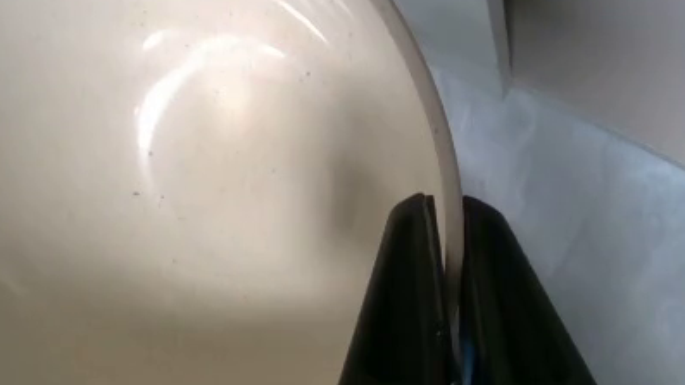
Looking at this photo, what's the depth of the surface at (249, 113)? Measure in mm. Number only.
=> 191
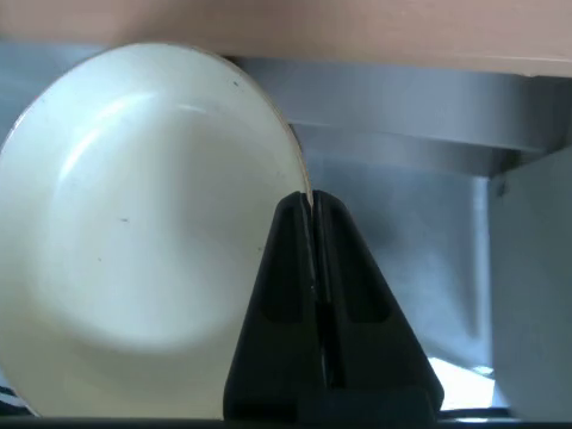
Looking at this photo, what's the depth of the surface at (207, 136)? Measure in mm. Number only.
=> 185
